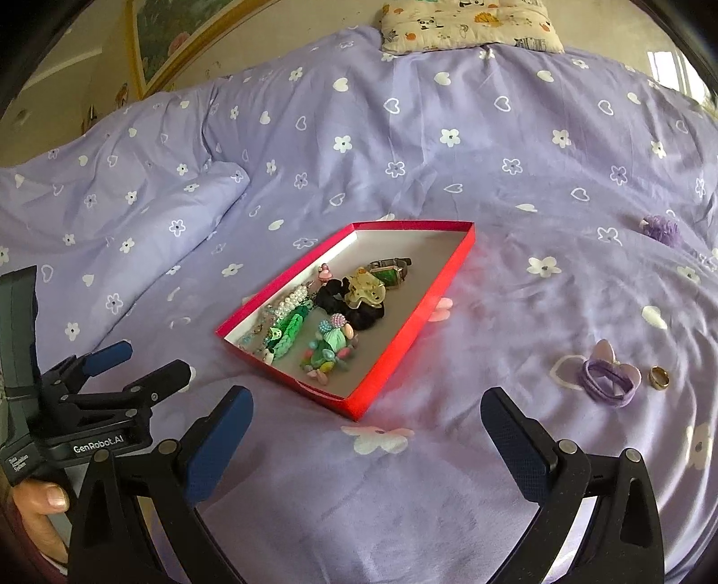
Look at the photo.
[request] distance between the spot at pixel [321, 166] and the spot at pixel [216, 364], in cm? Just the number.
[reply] 50.3
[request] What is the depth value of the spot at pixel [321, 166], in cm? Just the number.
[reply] 57.9
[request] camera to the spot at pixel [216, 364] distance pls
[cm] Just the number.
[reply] 26.9
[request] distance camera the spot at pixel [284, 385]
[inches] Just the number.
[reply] 8.4
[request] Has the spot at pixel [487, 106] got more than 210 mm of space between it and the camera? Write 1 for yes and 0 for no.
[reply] 1
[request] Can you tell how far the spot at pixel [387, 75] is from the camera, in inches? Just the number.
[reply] 17.3
